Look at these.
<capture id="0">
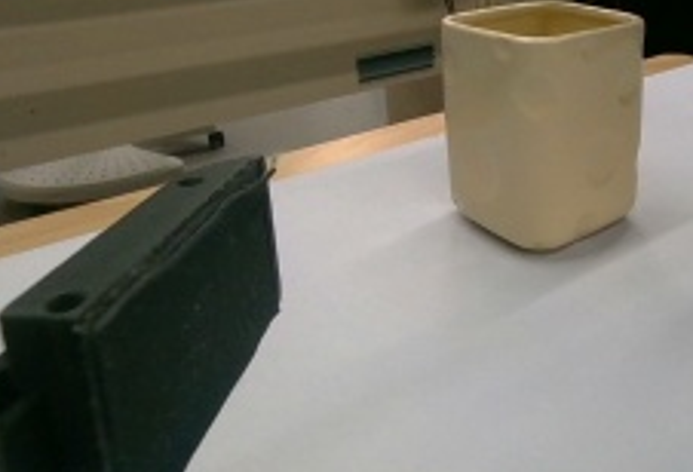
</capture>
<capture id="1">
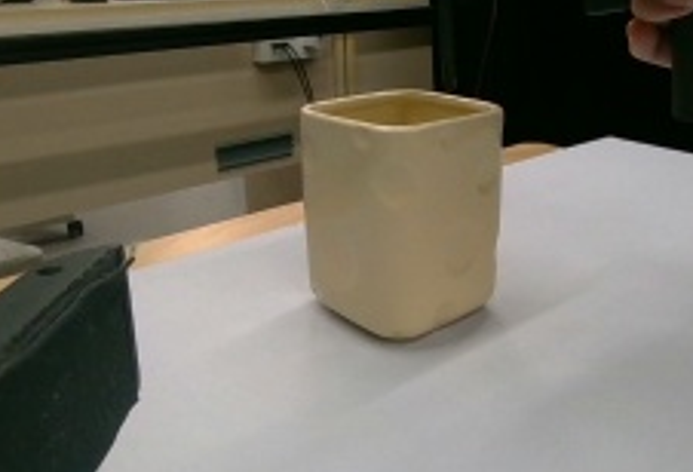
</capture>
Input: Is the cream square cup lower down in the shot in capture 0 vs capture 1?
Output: No.
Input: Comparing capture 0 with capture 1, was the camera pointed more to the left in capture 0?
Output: Yes.
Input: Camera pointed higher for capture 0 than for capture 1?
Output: No.
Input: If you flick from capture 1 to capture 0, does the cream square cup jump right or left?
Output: Right.
